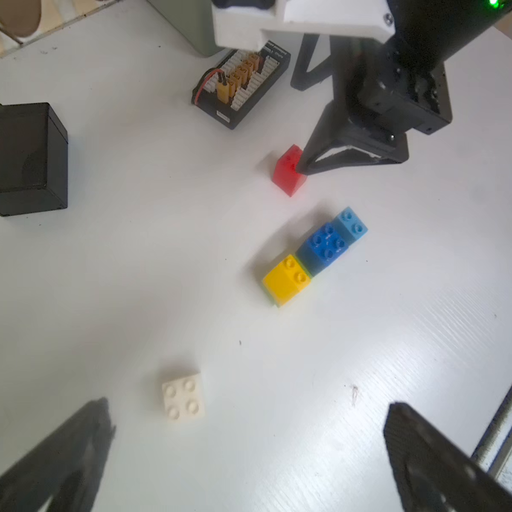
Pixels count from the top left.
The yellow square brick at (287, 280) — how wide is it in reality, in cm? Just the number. 4.0
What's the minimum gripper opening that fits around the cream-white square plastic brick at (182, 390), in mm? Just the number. 31
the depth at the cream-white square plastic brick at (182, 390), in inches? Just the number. 9.4
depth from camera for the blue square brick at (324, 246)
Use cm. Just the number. 28.0
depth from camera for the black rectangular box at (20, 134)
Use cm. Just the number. 29.0
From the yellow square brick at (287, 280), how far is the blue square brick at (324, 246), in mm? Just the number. 48
